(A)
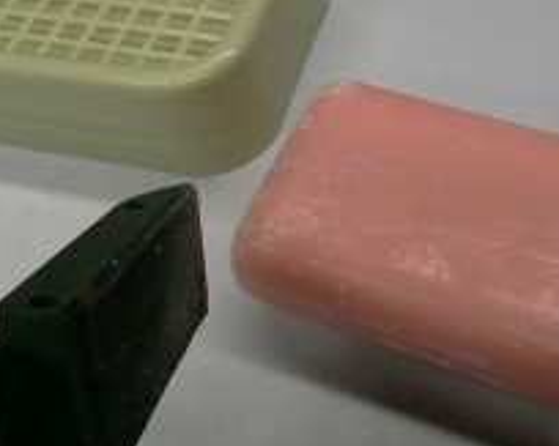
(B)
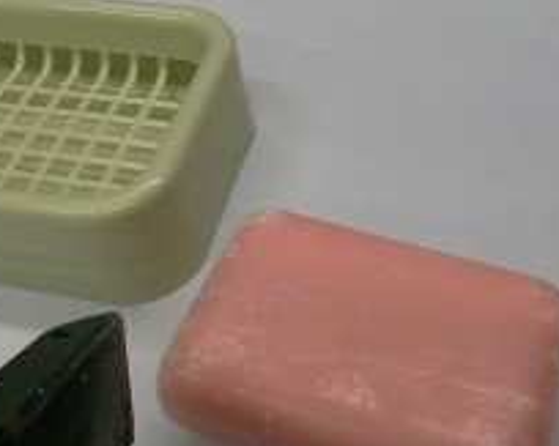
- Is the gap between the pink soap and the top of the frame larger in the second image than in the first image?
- yes
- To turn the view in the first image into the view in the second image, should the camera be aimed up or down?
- up
